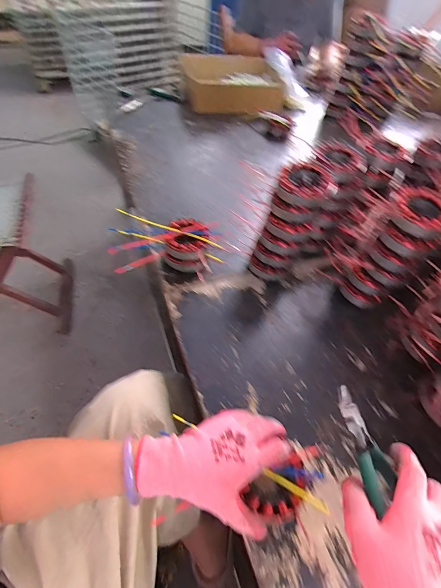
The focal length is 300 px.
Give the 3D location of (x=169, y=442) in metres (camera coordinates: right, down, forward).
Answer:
(-0.056, 0.162, 0.331)

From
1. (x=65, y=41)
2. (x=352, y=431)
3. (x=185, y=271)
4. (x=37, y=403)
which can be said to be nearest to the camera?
(x=352, y=431)

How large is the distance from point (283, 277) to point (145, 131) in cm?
78.3

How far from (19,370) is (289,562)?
1040 millimetres

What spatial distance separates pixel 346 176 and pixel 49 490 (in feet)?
1.92

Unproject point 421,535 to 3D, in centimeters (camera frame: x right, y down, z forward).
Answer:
(14.5, 17.4, 21.8)

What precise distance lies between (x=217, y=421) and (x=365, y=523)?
17.0 centimetres

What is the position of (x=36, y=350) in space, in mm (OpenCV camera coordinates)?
(-659, 204, 1085)

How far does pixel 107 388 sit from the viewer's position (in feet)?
1.46

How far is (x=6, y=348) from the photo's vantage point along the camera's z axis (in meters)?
1.07

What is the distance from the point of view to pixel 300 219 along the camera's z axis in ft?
1.58

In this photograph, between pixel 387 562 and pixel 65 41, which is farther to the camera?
pixel 65 41

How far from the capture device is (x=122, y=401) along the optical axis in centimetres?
42.1

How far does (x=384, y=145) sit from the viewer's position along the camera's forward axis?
0.56 m

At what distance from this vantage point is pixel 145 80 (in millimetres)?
2283

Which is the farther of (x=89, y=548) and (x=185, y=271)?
(x=185, y=271)

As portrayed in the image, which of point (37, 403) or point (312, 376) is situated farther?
point (37, 403)

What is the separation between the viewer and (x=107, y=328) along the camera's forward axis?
1.19m

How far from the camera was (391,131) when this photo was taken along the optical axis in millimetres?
1105

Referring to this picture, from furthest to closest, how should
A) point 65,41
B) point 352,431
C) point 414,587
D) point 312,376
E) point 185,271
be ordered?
1. point 65,41
2. point 185,271
3. point 312,376
4. point 352,431
5. point 414,587

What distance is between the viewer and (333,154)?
52.8cm

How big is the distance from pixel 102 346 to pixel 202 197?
66.6cm

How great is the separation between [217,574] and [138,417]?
43.5 centimetres
